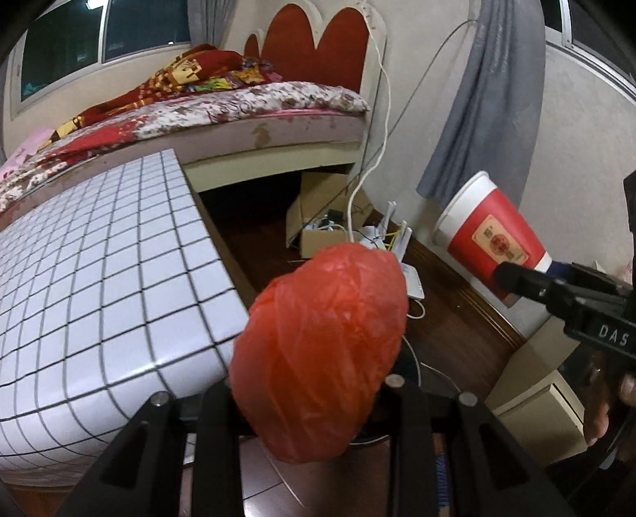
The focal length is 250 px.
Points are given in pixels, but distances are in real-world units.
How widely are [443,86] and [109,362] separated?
96.7cm

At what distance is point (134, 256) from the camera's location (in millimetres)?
203

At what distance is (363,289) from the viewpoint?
7.0 centimetres

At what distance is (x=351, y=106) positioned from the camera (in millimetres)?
765

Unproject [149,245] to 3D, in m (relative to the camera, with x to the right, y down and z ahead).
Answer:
(-0.175, -0.016, 0.217)

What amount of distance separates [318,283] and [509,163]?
0.59 metres

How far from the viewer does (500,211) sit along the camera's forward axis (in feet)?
0.43

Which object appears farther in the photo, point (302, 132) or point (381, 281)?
point (302, 132)

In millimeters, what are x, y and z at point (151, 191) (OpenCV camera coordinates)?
(-252, -106, 309)

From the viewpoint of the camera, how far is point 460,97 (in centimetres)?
44.9

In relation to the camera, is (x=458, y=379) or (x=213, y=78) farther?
(x=213, y=78)

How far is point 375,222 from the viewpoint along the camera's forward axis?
3.489 ft

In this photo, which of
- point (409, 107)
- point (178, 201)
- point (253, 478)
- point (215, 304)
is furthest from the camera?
point (409, 107)

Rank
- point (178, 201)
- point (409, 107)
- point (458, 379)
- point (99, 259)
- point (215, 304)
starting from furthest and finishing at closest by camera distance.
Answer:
point (409, 107)
point (458, 379)
point (178, 201)
point (99, 259)
point (215, 304)

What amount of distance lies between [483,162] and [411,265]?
528mm

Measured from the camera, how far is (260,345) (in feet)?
0.20

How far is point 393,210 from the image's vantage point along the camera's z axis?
945mm

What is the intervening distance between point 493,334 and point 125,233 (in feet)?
3.32

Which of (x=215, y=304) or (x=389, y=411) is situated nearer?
(x=389, y=411)

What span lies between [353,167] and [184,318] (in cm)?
97.3

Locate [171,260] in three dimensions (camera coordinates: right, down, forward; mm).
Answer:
(-136, 1, 204)

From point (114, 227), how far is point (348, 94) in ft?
2.72

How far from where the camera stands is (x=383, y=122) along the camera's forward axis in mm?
851
